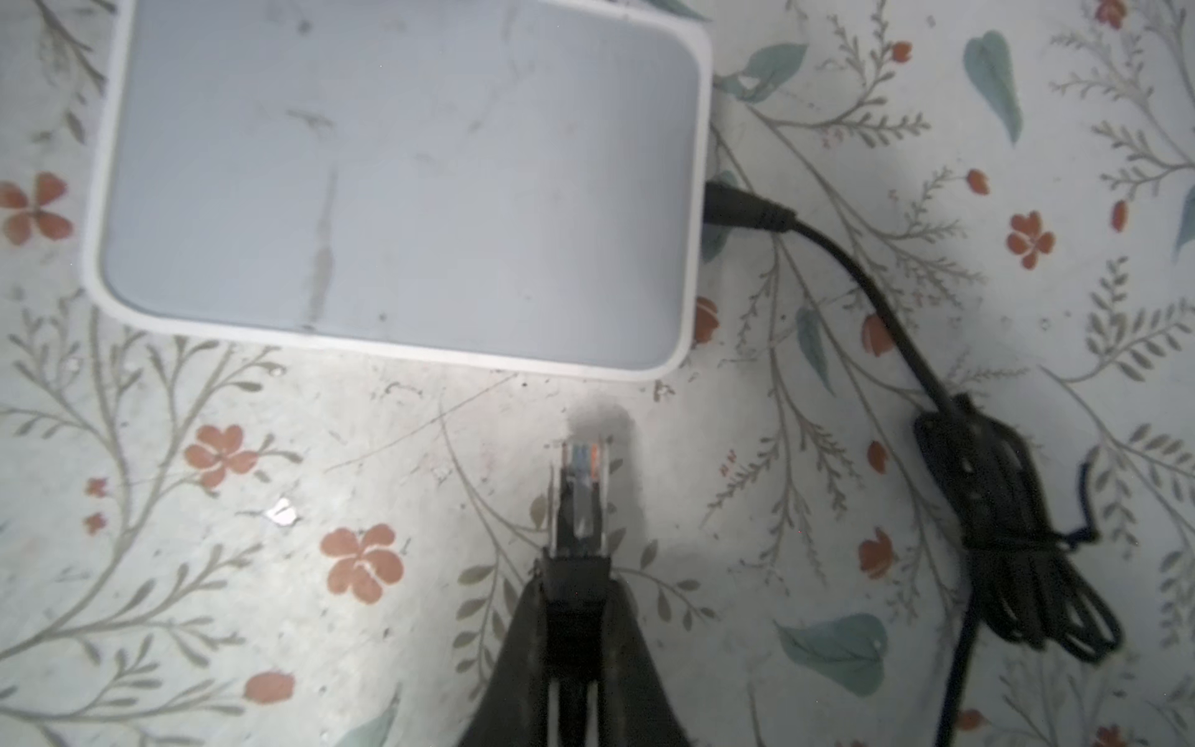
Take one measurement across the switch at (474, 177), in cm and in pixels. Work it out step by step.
Real span ≈ 10.7 cm
Edges: (98, 141), (702, 200)
Span in pixels = √((702 - 98)² + (200 - 141)²) = 607 px
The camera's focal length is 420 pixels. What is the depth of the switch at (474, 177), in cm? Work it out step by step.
Distance = focal length × real span / span in pixels = 420 × 10.7 / 607 = 7.4 cm
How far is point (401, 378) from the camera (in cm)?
9.4
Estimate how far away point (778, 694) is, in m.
0.107
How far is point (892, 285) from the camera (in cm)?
11.7
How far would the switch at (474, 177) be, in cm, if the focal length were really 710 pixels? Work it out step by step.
Distance = focal length × real span / span in pixels = 710 × 10.7 / 607 = 12.5 cm
